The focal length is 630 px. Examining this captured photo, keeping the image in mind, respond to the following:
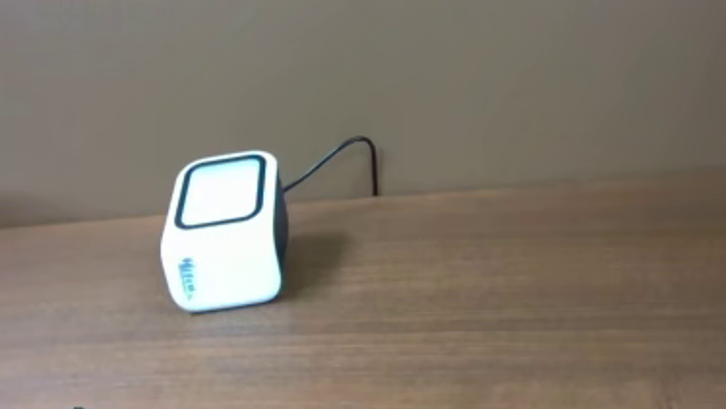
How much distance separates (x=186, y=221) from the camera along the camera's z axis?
505mm

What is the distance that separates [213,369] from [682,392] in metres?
0.30

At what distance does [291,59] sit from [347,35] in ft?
0.20

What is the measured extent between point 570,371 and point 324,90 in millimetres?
359

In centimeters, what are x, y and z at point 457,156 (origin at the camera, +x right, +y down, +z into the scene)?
(9.4, -4.8, 61.7)

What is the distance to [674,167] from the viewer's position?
581mm

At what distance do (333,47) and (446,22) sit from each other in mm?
107

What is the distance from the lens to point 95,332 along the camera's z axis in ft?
1.66

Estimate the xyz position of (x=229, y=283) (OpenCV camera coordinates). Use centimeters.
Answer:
(-10.2, 6.1, 49.0)

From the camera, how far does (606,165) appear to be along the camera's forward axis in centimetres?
59.3

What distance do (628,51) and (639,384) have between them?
315 mm

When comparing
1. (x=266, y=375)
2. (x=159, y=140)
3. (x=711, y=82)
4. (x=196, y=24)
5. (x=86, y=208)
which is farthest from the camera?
(x=86, y=208)

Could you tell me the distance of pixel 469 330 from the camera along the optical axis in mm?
420

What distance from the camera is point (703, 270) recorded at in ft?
1.42

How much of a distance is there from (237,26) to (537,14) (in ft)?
0.90

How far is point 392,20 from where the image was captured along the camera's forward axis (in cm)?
56.8

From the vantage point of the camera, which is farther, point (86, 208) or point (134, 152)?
point (86, 208)

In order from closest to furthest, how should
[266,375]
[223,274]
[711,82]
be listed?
[266,375] < [223,274] < [711,82]

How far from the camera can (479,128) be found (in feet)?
1.97

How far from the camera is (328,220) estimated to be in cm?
61.8

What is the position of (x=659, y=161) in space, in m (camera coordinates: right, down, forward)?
(0.282, -0.041, 0.582)

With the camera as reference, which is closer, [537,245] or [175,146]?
[537,245]

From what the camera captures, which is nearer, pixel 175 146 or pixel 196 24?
pixel 196 24
